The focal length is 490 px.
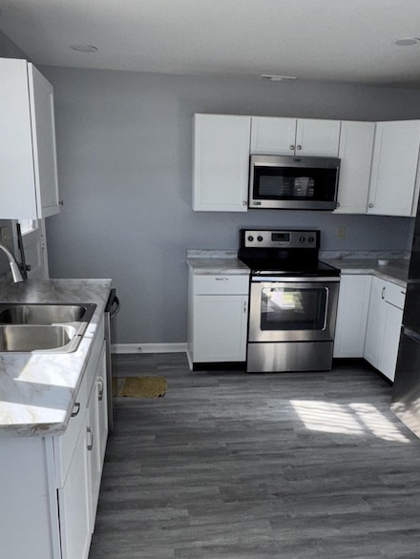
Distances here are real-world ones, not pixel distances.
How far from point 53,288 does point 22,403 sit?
1701 mm

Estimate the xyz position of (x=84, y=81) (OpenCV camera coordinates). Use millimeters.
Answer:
(-1018, -1601, 4215)

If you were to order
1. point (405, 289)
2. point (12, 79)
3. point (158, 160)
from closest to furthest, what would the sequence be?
point (12, 79) < point (405, 289) < point (158, 160)

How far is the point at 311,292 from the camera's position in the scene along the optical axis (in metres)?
4.12

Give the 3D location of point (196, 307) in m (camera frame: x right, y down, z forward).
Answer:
(-0.11, 0.24, 4.06)

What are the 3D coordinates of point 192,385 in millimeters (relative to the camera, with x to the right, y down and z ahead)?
(-140, 852, 3861)

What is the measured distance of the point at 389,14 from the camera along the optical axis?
8.70ft

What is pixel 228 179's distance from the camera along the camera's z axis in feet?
13.6

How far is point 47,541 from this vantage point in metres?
1.38

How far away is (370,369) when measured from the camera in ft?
14.1

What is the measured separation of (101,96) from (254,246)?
70.3 inches

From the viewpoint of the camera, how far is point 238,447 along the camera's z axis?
2.91 meters

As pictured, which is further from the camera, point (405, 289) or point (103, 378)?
point (405, 289)

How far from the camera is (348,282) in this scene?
4.21 m

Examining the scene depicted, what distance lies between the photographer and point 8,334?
229cm

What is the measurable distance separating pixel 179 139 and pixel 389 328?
2.38 m

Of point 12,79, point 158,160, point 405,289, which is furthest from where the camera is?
point 158,160

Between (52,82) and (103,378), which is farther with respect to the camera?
(52,82)

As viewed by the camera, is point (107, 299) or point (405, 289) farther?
point (405, 289)

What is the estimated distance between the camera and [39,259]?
4.05m

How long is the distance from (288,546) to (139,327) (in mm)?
2805

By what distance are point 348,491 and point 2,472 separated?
1.83 metres

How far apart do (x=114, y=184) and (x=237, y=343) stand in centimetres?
174
